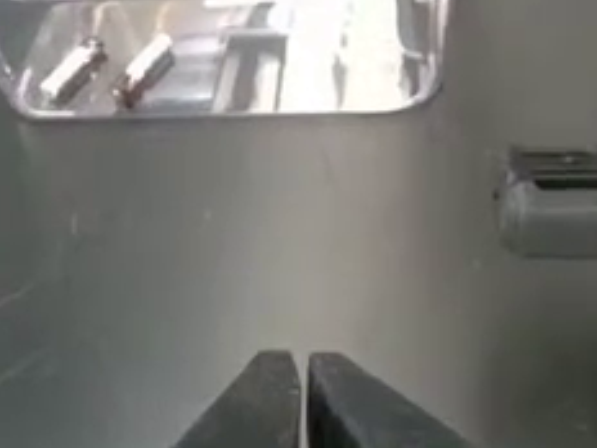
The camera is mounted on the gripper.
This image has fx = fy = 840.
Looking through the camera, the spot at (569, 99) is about 16.6 inches away.
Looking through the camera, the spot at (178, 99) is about 17.5 inches away.
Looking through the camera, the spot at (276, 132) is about 17.0 inches away.
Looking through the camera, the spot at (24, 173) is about 17.1 inches away.
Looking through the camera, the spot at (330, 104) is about 16.9 inches away.
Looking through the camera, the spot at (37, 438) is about 13.2 inches away.
